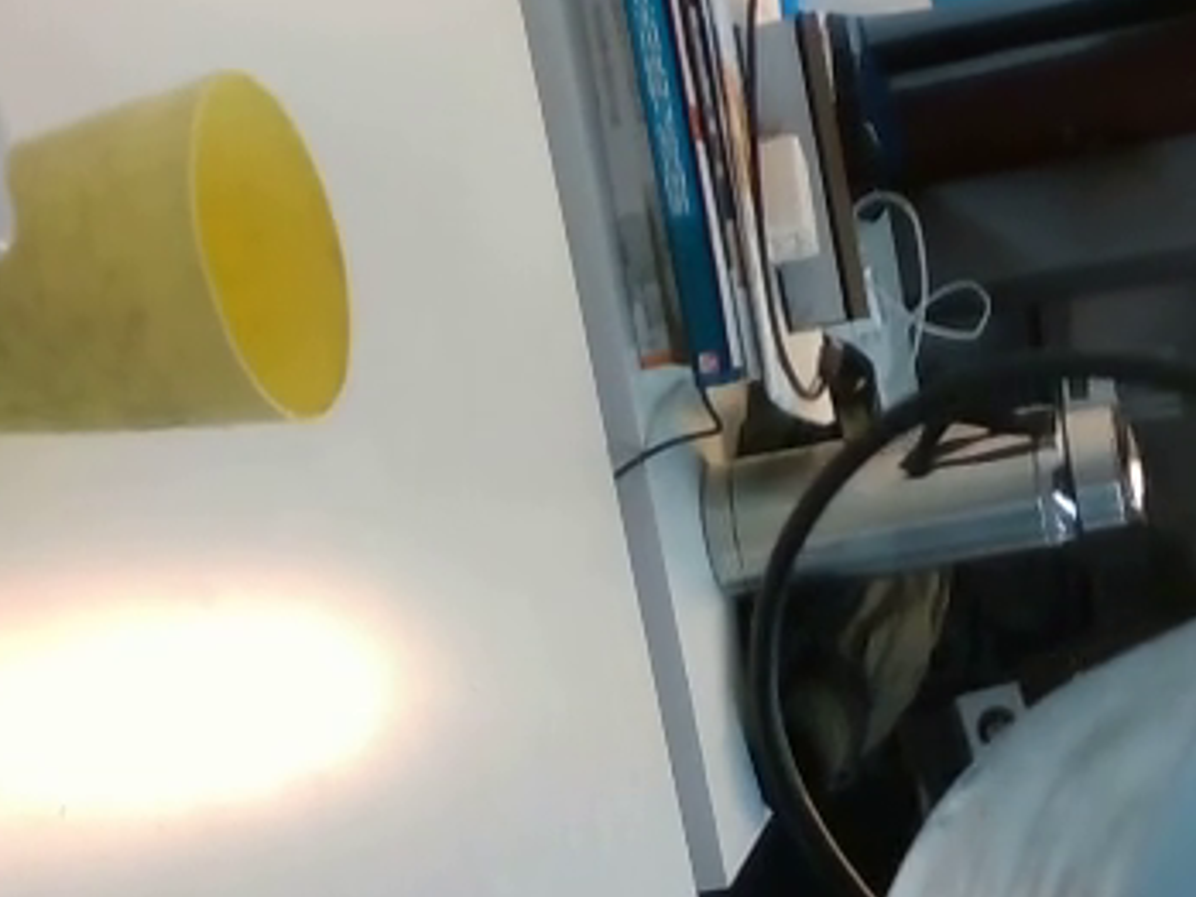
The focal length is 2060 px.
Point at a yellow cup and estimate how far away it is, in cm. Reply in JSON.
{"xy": [166, 292], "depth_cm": 43.7}
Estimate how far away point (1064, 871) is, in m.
0.120
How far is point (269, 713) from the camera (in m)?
0.620
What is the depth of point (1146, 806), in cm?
11.0
